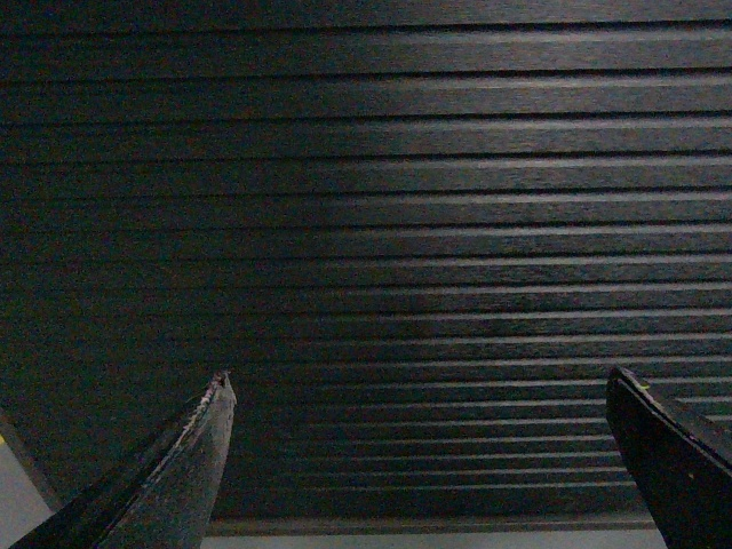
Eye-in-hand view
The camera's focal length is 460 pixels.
[request] Let me know the depth of the spot at x=204, y=193. Answer in inches.
[reply] Approximately 10.9 inches.
[request] The spot at x=214, y=87 vs the spot at x=132, y=488: how much deeper into the scene is the first in inches?
[reply] Approximately 7.0 inches.
[request] How far back from the lens is the spot at x=341, y=121 in inches?
[reply] Approximately 10.2 inches.
